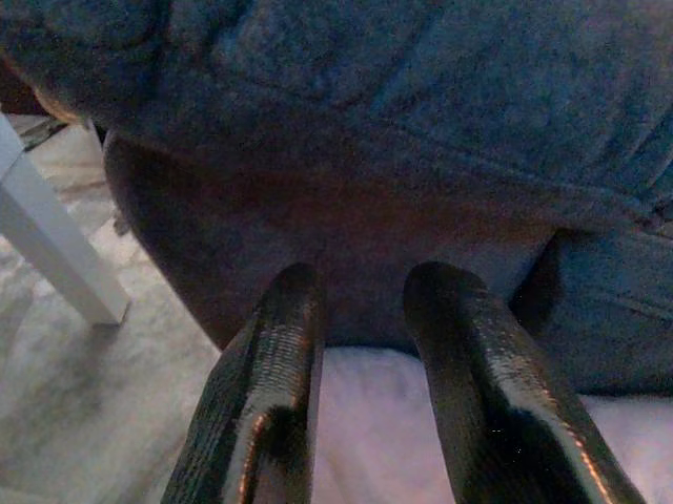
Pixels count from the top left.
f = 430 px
Give the depth of the surface at x=255, y=364 relative to the camera.
A: 2.4 in
B: 1.3 in
A
Give the depth of the surface at x=521, y=205 relative to the camera.
A: 8.5 in
B: 5.1 in
C: 1.8 in
D: 3.0 in
B
Give the depth of the surface at x=548, y=35 relative to the camera.
A: 2.2 in
B: 3.7 in
C: 1.3 in
B
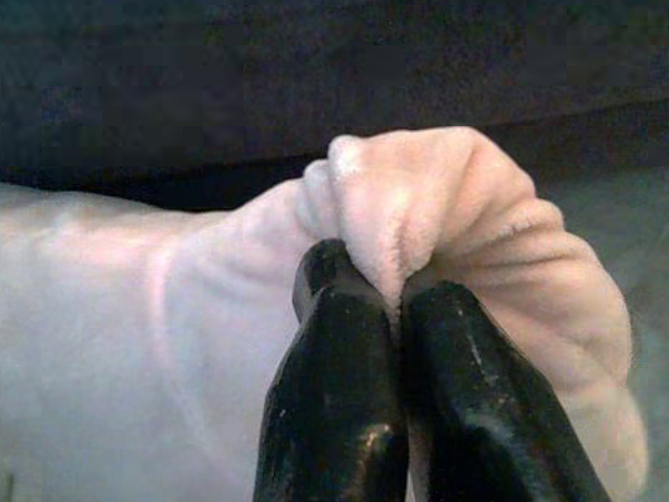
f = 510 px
Give the depth of the surface at x=415, y=355 relative to the camera.
A: 2.7 in
B: 4.4 in
A
Give the depth of the surface at x=37, y=167 relative to the camera.
A: 10.8 in
B: 6.2 in
A
Give the depth of the surface at x=332, y=66 relative to the camera.
A: 9.5 in
B: 14.0 in
C: 4.3 in
D: 6.4 in
A
